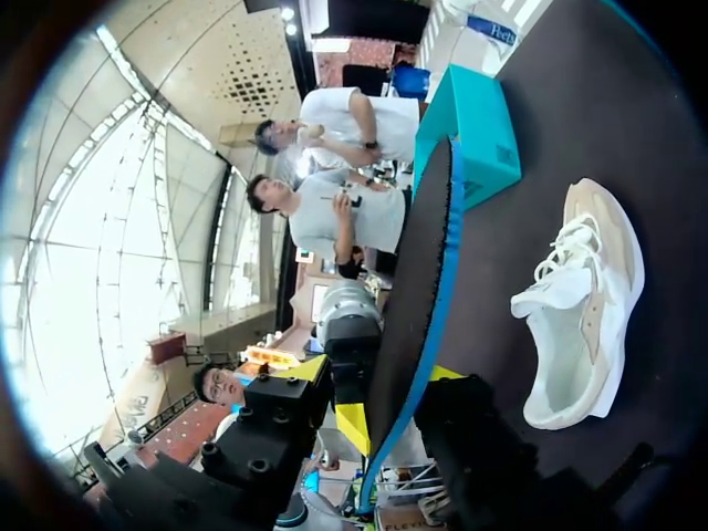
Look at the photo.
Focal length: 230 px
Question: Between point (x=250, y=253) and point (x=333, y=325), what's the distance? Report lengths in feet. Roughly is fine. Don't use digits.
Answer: Twenty-four feet.

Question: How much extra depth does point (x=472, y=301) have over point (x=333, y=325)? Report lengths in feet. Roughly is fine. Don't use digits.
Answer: One foot.

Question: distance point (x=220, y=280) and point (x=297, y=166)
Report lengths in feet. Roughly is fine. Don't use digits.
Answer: Fourteen feet.

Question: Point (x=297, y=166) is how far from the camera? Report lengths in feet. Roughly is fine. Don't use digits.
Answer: Twenty-two feet.

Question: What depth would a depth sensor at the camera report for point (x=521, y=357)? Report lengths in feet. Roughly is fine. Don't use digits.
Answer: One foot.

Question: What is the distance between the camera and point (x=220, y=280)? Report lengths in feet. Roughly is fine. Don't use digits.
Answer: Nineteen feet.

